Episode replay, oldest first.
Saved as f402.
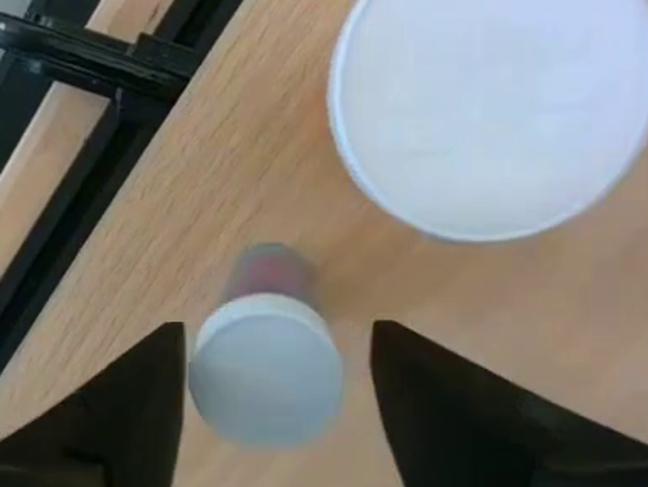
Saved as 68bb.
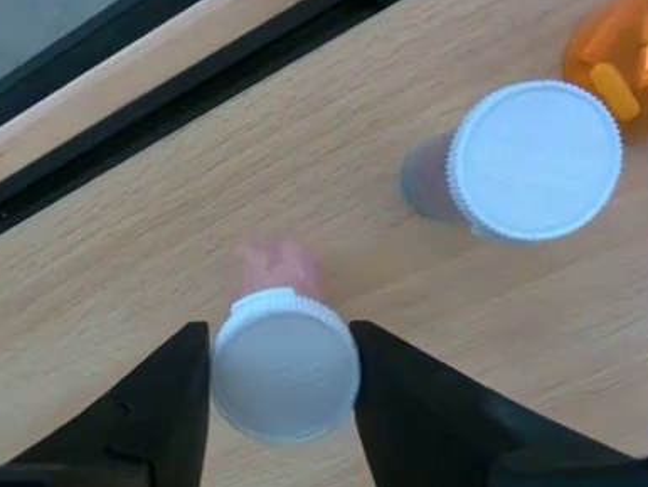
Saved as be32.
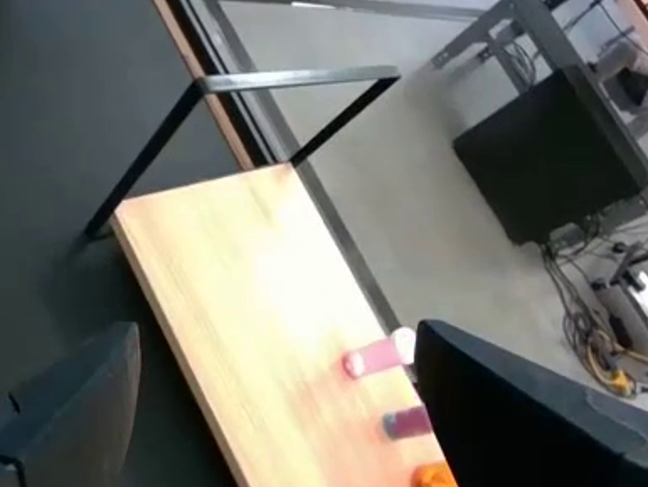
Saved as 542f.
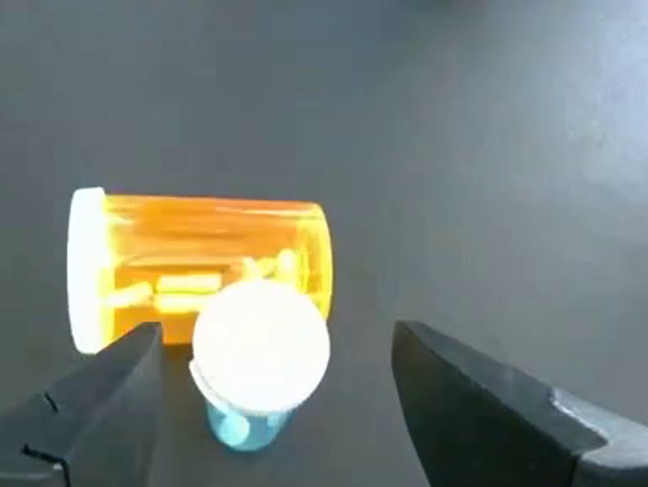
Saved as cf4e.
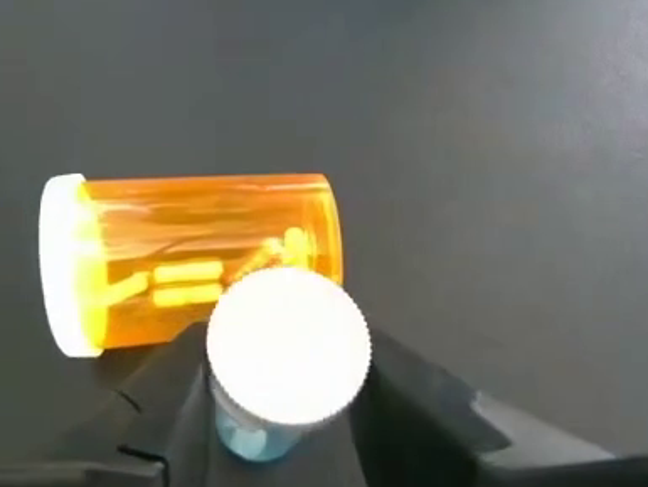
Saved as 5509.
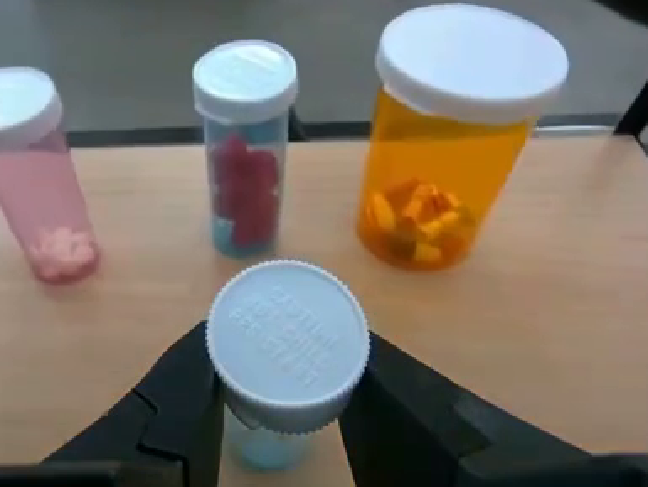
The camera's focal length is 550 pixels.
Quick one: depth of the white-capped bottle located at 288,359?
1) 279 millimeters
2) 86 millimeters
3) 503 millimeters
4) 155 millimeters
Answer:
2
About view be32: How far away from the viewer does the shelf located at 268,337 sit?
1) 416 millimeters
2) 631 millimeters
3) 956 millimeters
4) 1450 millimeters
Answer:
1
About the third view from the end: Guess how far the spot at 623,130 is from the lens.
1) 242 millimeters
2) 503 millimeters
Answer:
1
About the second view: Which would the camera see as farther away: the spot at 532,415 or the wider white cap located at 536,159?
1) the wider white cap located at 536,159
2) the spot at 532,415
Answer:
1
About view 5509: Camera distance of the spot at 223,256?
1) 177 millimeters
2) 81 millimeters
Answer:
1
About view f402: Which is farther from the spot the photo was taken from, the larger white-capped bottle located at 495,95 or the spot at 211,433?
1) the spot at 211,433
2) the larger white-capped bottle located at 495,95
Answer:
1
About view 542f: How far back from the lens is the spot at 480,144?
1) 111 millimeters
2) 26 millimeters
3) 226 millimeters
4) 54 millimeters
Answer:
3
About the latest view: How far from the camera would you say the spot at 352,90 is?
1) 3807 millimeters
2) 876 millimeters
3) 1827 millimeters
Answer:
3
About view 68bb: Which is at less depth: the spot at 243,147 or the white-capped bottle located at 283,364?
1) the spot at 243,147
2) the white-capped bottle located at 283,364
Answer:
2
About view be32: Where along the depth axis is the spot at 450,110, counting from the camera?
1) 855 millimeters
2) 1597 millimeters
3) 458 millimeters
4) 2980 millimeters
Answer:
4
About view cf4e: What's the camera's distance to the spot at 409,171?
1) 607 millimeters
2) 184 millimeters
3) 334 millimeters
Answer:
2
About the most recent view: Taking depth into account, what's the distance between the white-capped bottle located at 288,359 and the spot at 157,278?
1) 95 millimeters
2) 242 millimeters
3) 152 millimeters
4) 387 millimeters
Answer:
1
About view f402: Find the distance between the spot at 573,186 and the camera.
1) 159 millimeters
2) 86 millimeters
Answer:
2
